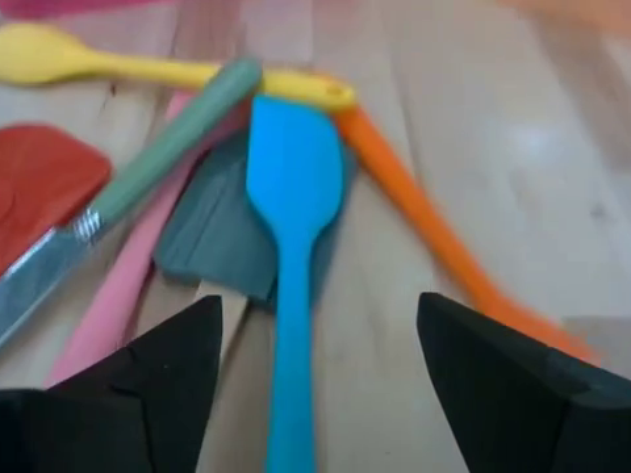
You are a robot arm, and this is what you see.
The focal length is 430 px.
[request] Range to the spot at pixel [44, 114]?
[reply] 0.199 m
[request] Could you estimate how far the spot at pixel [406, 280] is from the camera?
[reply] 0.166 m
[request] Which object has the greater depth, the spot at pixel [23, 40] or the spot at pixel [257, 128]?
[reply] The spot at pixel [23, 40]
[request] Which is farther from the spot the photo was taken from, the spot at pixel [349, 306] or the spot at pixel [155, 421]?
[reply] The spot at pixel [349, 306]
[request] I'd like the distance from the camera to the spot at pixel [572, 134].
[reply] 0.224 m
